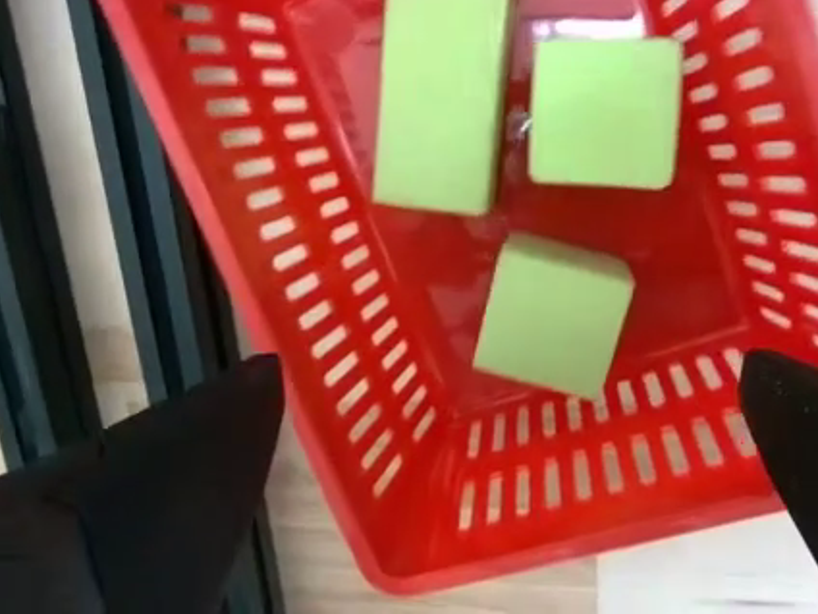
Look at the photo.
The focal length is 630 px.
Q: If the cube near (x=604, y=109) were moved halfway toward the brick near (x=446, y=51), would it then be left of the brick near (x=446, y=51) in the camera's view?
A: no
Q: If you flipped this picture across its vertical axis, on which side of the cube near (x=604, y=109) would the brick near (x=446, y=51) be: left or right?
A: right
